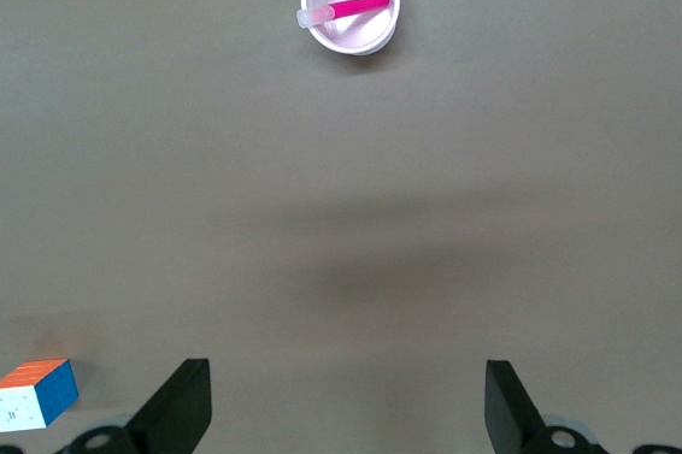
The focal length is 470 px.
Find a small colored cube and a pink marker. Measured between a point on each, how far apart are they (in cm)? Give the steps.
Small colored cube: at (35, 394), depth ≈ 56.5 cm
Pink marker: at (358, 6), depth ≈ 45.8 cm
Gap across the image ≈ 58.6 cm
Depth gap = 56.5 − 45.8 = 10.7 cm
Total distance = √(gap across the image² + depth gap²) = √(58.6² + 10.7²) = 59.6 cm
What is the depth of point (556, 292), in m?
0.574
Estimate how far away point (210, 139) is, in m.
0.545
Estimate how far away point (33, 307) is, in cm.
59.9
